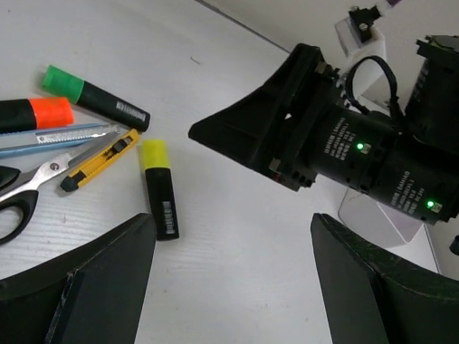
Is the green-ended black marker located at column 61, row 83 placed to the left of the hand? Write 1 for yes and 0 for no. 1
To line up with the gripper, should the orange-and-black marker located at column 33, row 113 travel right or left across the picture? right
